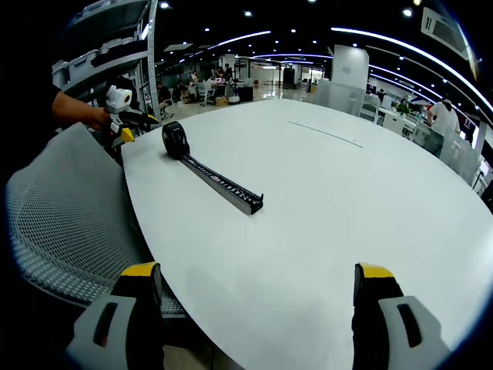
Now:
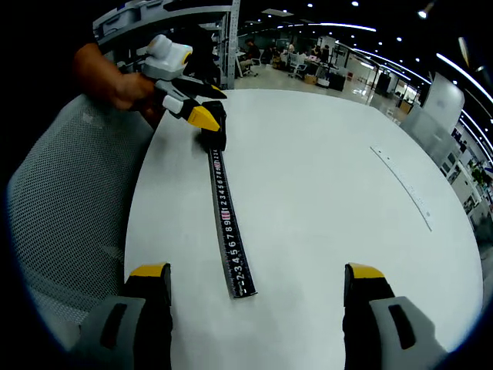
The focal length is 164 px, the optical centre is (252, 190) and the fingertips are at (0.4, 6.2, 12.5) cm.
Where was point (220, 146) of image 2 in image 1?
[186, 152]
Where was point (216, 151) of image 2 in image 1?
[184, 155]
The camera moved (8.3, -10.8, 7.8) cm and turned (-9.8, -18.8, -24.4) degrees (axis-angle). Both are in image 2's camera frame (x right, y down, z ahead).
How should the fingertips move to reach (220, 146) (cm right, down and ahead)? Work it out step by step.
Same point in image 1: (186, 152)
Lens distortion: too large to triangulate
Depth ≈ 29.1 cm
Right of the camera ≈ -5.9 cm
Down from the camera ≈ -8.0 cm
From the fingertips = (right, down, depth) − fingertips = (-5.9, -8.0, 29.1) − (0.4, 6.2, 12.5) = (-6.3, -14.2, 16.6) cm
If I closed now, would that point be between the fingertips? no
